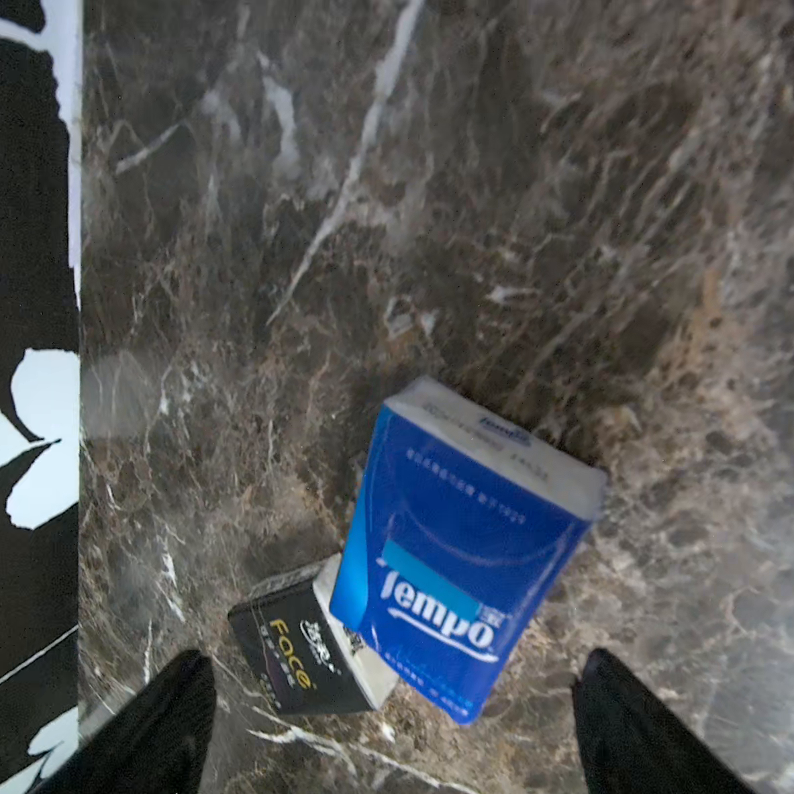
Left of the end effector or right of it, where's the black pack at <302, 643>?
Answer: Left, no doubt.
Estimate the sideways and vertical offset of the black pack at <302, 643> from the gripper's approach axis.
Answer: The gripper should go 3.3 cm left and 6.0 cm down.
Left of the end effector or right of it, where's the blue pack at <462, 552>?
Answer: Right, no doubt.
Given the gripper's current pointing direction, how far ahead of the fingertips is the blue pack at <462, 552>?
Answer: 2.0 cm from the fingertips.
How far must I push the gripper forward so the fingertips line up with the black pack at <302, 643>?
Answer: I'd say 5.1 cm.
